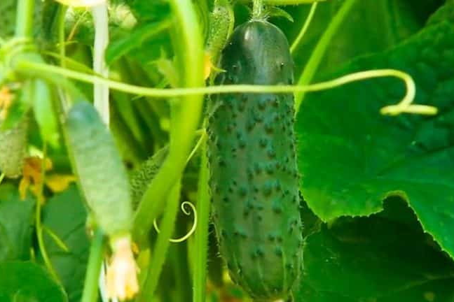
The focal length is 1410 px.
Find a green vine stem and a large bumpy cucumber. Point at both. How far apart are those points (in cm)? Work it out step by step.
Green vine stem: at (239, 88), depth ≈ 57.1 cm
Large bumpy cucumber: at (256, 166), depth ≈ 62.2 cm
Offset across the image ≈ 3.3 cm
Depth offset = 62.2 - 57.1 = 5.1 cm
Total distance = sqrt(offset across the image^2 + depth offset^2) = sqrt(3.3^2 + 5.1^2) = 6.1 cm
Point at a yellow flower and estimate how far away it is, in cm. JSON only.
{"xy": [122, 270], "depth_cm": 51.3}
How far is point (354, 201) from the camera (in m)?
0.761
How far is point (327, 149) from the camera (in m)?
0.835
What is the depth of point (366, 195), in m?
0.769
